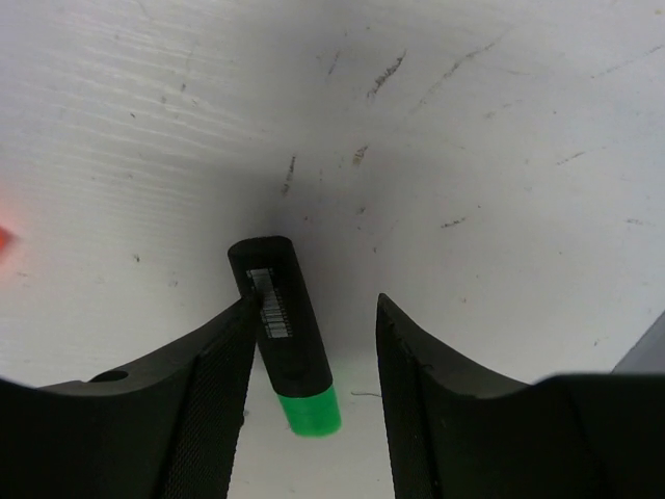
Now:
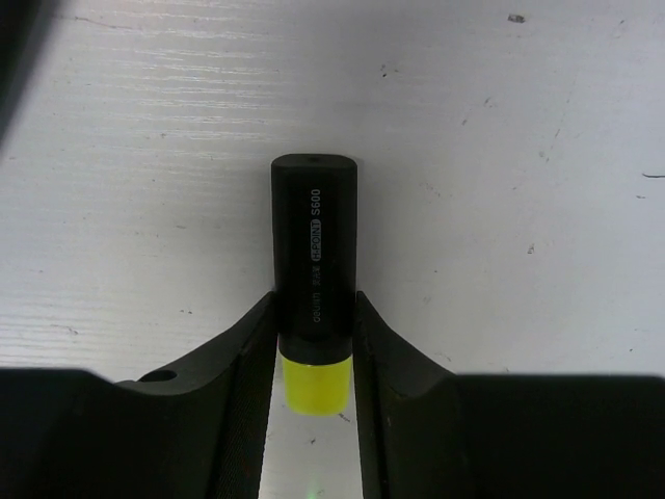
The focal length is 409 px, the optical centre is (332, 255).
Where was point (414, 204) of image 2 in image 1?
hidden
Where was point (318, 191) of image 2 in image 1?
moved
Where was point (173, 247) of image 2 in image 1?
hidden
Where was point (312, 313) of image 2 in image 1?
moved
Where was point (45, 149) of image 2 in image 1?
out of view
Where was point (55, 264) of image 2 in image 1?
out of view
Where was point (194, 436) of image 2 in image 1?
on the gripper
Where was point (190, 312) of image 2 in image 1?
hidden
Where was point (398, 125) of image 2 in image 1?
hidden
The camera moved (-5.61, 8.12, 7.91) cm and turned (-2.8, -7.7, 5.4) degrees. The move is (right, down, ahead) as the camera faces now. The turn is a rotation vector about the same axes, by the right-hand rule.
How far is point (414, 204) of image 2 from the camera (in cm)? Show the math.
Match in image 1: hidden, so can't triangulate
Depth by eye ~ 12.8 cm
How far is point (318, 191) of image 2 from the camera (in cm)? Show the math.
Match in image 1: it moved, so can't triangulate
Depth by eye ~ 11.4 cm
